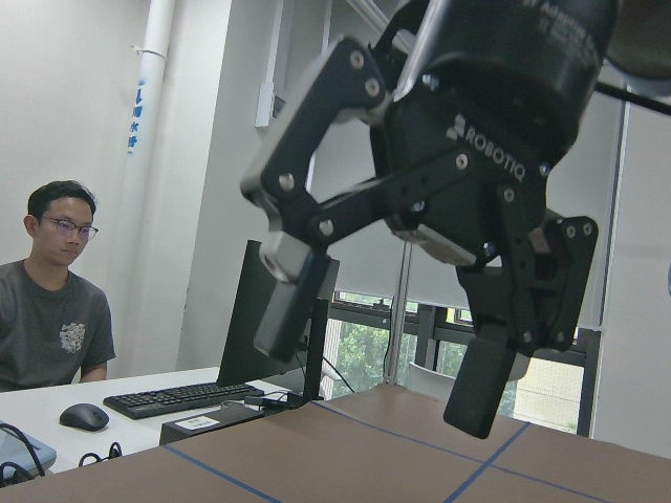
Q: Let me know the depth of pixel (543, 483).
A: 2.7 feet
Q: So how far is the operator at (58, 300) from pixel (543, 483)?
A: 4.8 feet
Q: Work out how far pixel (159, 473) is from the camera's viewpoint.
A: 2.2 feet
Q: Give me the range from the camera to pixel (129, 42).
A: 8.5 feet
Q: Nearer to camera: the operator at (58, 300), or pixel (224, 370)?
A: Pixel (224, 370)
Q: From this vantage point, how far off is pixel (100, 83)?
A: 8.1 feet
Q: Which has the larger distance to the camera, pixel (114, 178) or pixel (108, 401)?
A: Pixel (114, 178)
